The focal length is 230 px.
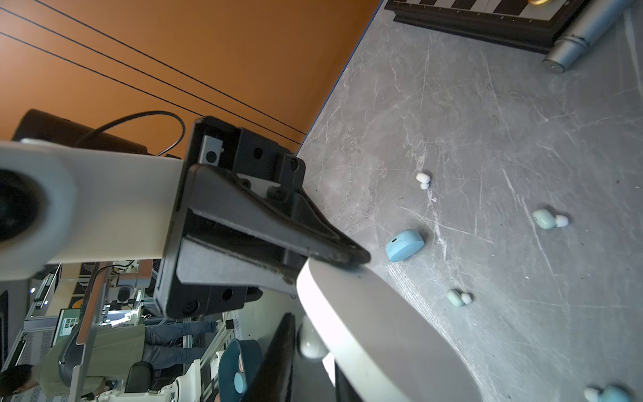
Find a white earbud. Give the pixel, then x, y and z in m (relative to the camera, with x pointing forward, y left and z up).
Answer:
(310, 343), at (0.083, 0.001, -0.051)

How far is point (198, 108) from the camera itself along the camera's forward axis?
1.872ft

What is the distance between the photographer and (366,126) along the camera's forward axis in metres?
0.49

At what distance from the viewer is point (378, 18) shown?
533mm

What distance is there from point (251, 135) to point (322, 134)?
0.49 meters

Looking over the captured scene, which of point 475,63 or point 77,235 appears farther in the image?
point 475,63

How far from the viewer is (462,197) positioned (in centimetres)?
32.3

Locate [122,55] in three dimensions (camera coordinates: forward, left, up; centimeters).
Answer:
(45.9, 39.2, 26.6)

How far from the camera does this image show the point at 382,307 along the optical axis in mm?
70

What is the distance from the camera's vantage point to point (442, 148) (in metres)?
0.36

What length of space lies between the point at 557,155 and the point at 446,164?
0.383ft

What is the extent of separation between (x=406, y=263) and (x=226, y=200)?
34.4cm

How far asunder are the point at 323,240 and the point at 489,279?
12.13 inches

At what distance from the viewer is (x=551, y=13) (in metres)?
0.26

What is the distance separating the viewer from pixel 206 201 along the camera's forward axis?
99mm

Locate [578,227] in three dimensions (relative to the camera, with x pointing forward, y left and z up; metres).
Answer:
(0.235, -0.277, -0.033)

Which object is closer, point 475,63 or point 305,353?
point 305,353

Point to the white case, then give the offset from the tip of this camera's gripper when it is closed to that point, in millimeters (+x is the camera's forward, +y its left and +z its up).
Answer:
[375,333], offset (-34, -17, 16)

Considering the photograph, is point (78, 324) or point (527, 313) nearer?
point (527, 313)
